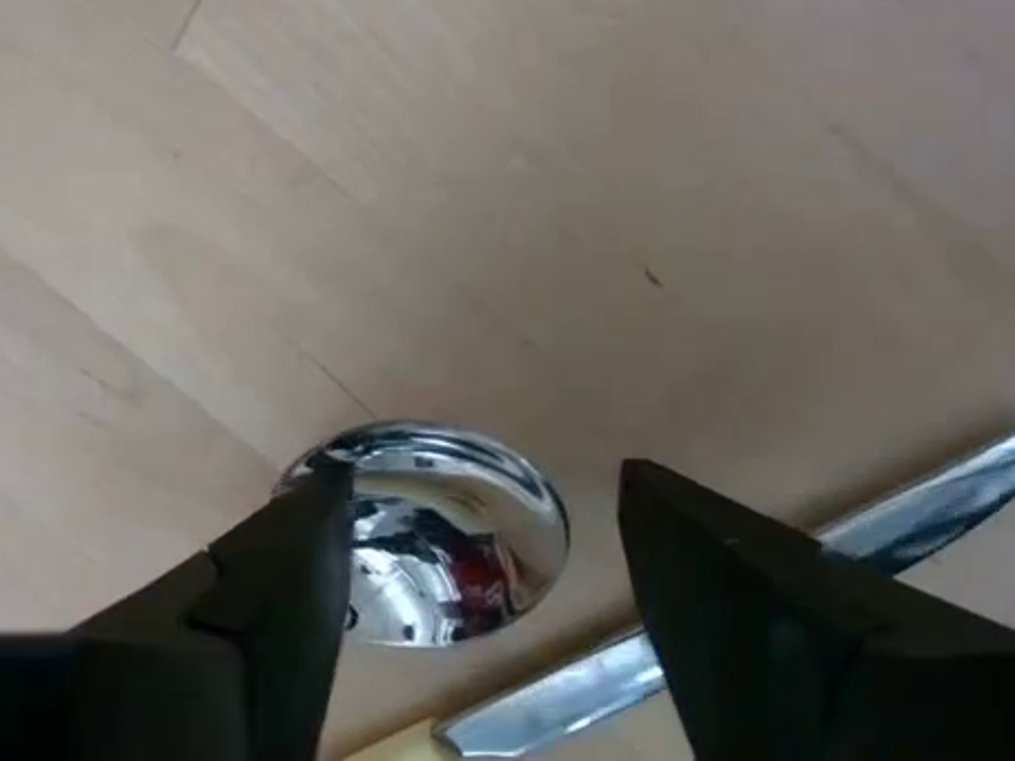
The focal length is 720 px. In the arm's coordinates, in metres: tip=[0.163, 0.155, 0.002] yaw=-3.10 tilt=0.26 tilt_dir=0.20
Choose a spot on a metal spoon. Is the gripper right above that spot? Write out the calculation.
Metal spoon: pixel (430, 526)
Spot straight below the gripper: (487, 483)
Gap right in the image ~ -0.009 m
Gap up in the image ~ -0.009 m
Image right, in the arm's axes = (cos(yaw), sin(yaw)) = (cos(-3.10), sin(-3.10)) = (-0.999, -0.042)
Image up, in the arm's axes = (-sin(yaw), cos(yaw)) = (0.042, -0.999)
Move = gap right * image right + gap up * image up = -0.009 * (-0.999, -0.042) + (-0.009) * (0.042, -0.999) = (0.009, 0.009) m
Target = tip + move = (0.163, 0.155) + (0.009, 0.009) = (0.172, 0.164) m
Distance to move = sqrt(0.009**2 + 0.009**2) = 0.013 m
Lined up (within 0.02 m)? 0.013 < 0.02, so yes
